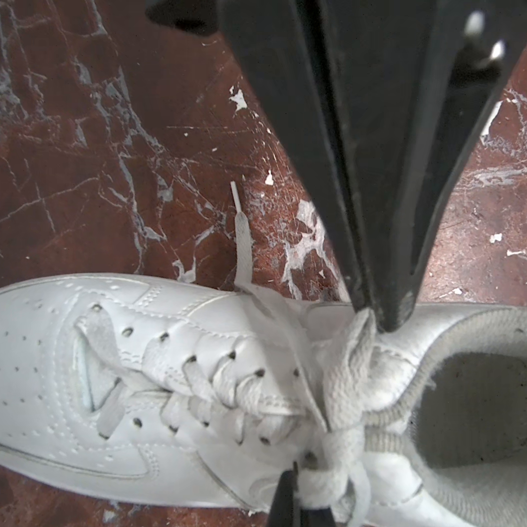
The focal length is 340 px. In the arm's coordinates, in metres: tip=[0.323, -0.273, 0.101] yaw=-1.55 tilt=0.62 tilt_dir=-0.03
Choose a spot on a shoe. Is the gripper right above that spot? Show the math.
Shoe: at (32, 373)
Where the gripper would land: (292, 423)
Gap right in the image ≈ -0.094 m
Gap up in the image ≈ 0.029 m
Image right, in the arm's axes = (cos(yaw), sin(yaw)) = (cos(-1.55), sin(-1.55)) = (0.021, -1.000)
Image up, in the arm's axes = (-sin(yaw), cos(yaw)) = (1.000, 0.021)
Move = gap right × image right + gap up × image up = -0.094 × (0.021, -1.000) + 0.029 × (1.000, 0.021) = (0.027, 0.095) m
Target = tip + move = (0.323, -0.273) + (0.027, 0.095) = (0.350, -0.178) m
Length of the move = √(0.027² + 0.095²) = 0.099 m
Lined up (within 0.02 m)? 0.099 ≥ 0.02, so no
